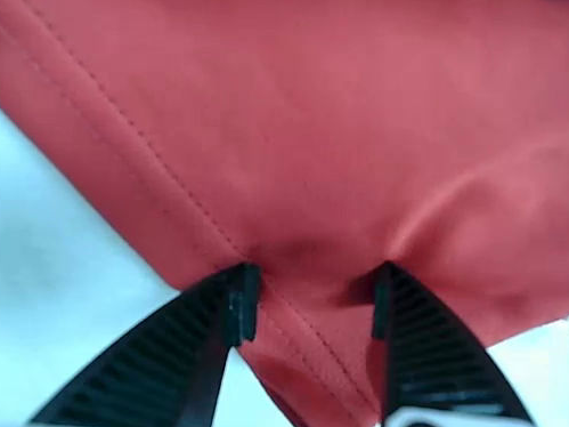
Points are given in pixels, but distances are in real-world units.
The segment joining the spot at pixel (75, 40) and the spot at pixel (133, 265) has a length of 5.8 cm.
The range from the camera to the spot at pixel (391, 155) is 12.6 cm.
The direct distance between the spot at pixel (422, 6) and the spot at pixel (391, 155) works out to 3.4 cm.
